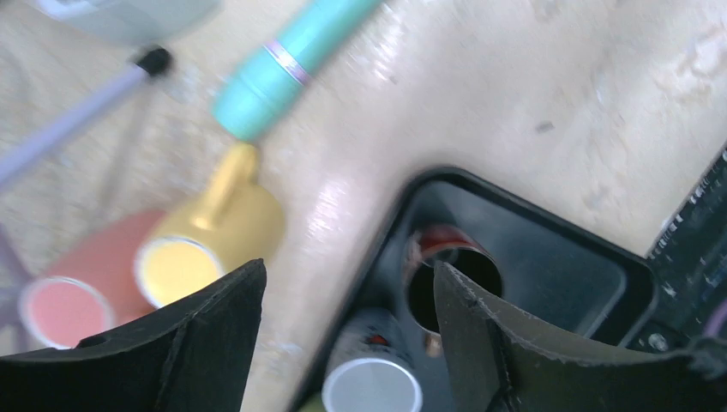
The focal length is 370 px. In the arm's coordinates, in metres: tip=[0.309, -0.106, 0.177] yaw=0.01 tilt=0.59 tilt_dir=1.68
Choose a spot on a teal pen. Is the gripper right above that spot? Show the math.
Teal pen: pixel (284, 64)
Where the gripper would land: (370, 188)
Gap right in the picture ~ -0.057 m
Gap up in the picture ~ 0.092 m
Picture right, in the arm's axes = (cos(yaw), sin(yaw)) = (cos(0.01), sin(0.01)) = (1.000, 0.010)
Picture up, in the arm's axes = (-sin(yaw), cos(yaw)) = (-0.010, 1.000)
Move = gap right * picture right + gap up * picture up = -0.057 * (1.000, 0.010) + 0.092 * (-0.010, 1.000) = (-0.058, 0.091) m
Goal = tip + move = (0.309, -0.106) + (-0.058, 0.091) = (0.251, -0.015) m
Length of the move = sqrt((-0.058)**2 + 0.091**2) = 0.108 m
Lined up (within 0.02 m)? 0.108 >= 0.02, so no
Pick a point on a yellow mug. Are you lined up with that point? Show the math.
Yellow mug: pixel (206, 249)
Where the gripper would land: (370, 188)
Gap right in the picture ~ -0.091 m
Gap up in the picture ~ -0.018 m
Picture right, in the arm's axes = (cos(yaw), sin(yaw)) = (cos(0.01), sin(0.01)) = (1.000, 0.010)
Picture up, in the arm's axes = (-sin(yaw), cos(yaw)) = (-0.010, 1.000)
Move = gap right * picture right + gap up * picture up = -0.091 * (1.000, 0.010) + (-0.018) * (-0.010, 1.000) = (-0.091, -0.019) m
Goal = tip + move = (0.309, -0.106) + (-0.091, -0.019) = (0.218, -0.125) m
Length of the move = sqrt((-0.091)**2 + (-0.019)**2) = 0.093 m
Lined up (within 0.02 m)? 0.093 >= 0.02, so no
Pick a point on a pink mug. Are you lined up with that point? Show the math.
Pink mug: pixel (69, 293)
Where the gripper would land: (370, 188)
Gap right in the picture ~ -0.181 m
Gap up in the picture ~ -0.049 m
Picture right, in the arm's axes = (cos(yaw), sin(yaw)) = (cos(0.01), sin(0.01)) = (1.000, 0.010)
Picture up, in the arm's axes = (-sin(yaw), cos(yaw)) = (-0.010, 1.000)
Move = gap right * picture right + gap up * picture up = -0.181 * (1.000, 0.010) + (-0.049) * (-0.010, 1.000) = (-0.181, -0.051) m
Goal = tip + move = (0.309, -0.106) + (-0.181, -0.051) = (0.128, -0.157) m
Length of the move = sqrt((-0.181)**2 + (-0.051)**2) = 0.188 m
Lined up (within 0.02 m)? 0.188 >= 0.02, so no
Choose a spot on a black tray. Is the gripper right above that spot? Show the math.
Black tray: pixel (558, 258)
Where the gripper would land: (370, 188)
Gap right in the picture ~ 0.166 m
Gap up in the picture ~ -0.061 m
Picture right, in the arm's axes = (cos(yaw), sin(yaw)) = (cos(0.01), sin(0.01)) = (1.000, 0.010)
Picture up, in the arm's axes = (-sin(yaw), cos(yaw)) = (-0.010, 1.000)
Move = gap right * picture right + gap up * picture up = 0.166 * (1.000, 0.010) + (-0.061) * (-0.010, 1.000) = (0.167, -0.059) m
Goal = tip + move = (0.309, -0.106) + (0.167, -0.059) = (0.476, -0.165) m
Length of the move = sqrt(0.167**2 + (-0.059)**2) = 0.177 m
Lined up (within 0.02 m)? 0.177 >= 0.02, so no
